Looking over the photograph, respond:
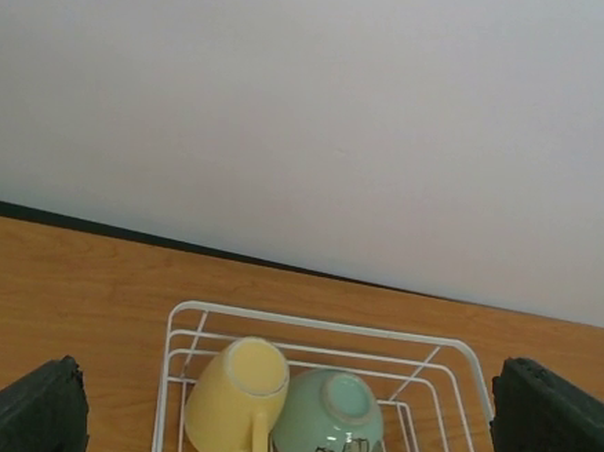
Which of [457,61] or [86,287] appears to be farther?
[86,287]

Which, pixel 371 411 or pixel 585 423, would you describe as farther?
pixel 371 411

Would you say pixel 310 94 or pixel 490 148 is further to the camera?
pixel 490 148

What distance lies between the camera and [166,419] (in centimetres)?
51.1

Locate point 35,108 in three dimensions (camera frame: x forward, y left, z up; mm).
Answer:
(499, 256, 113)

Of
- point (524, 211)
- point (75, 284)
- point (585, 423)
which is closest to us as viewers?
point (585, 423)

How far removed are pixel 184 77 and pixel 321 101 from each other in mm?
129

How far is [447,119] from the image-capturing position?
52.1 centimetres

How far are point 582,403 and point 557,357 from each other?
0.772 m

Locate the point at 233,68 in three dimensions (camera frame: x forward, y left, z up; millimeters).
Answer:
(471, 61, 140)

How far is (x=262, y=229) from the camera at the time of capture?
25.36 inches

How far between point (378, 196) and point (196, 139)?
0.210 metres

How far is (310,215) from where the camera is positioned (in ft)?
2.058

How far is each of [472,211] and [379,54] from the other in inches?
9.64

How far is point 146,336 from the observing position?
0.554m

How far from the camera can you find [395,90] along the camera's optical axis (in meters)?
0.494

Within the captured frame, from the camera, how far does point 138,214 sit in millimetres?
620

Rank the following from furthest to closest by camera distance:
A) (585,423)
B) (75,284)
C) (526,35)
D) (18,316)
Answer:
1. (75,284)
2. (18,316)
3. (526,35)
4. (585,423)

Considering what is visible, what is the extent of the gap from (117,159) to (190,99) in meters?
0.115

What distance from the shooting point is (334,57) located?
465 millimetres

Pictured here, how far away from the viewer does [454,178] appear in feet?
1.918

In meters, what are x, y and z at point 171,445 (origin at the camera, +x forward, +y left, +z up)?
(0.498, 0.119, -0.201)

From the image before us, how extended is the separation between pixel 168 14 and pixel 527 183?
16.14 inches
